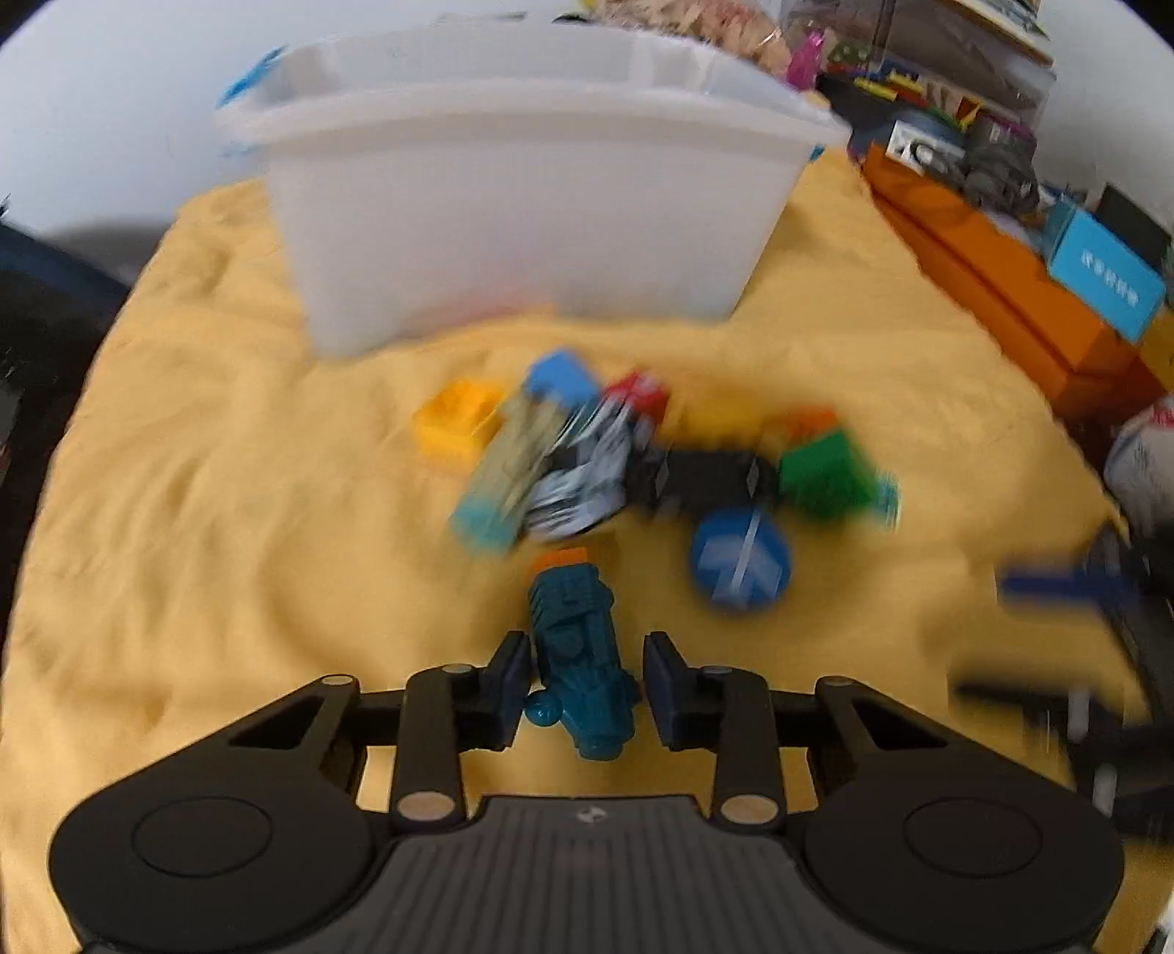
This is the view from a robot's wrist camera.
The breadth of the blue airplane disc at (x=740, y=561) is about 4 cm.
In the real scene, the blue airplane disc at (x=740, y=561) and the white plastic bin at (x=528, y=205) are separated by 16 cm, point to point.
